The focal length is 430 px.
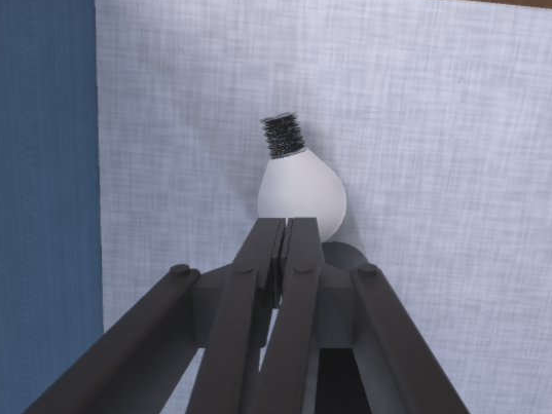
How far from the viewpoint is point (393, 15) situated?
27.3 cm

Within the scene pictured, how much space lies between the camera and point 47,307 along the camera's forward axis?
10.88 inches

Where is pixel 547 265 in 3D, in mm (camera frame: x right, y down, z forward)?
(208, 45, 312)

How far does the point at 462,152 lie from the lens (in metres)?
0.29

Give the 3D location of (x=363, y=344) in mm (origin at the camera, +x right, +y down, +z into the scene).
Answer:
(18, 28, 88)

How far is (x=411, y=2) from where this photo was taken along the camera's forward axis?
269 millimetres

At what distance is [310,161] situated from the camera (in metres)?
0.26

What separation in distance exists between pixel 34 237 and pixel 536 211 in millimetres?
333

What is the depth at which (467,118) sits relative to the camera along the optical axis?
287 millimetres

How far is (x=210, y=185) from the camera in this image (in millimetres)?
315

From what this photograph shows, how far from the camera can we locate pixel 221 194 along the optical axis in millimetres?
316

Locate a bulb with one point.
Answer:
(298, 179)
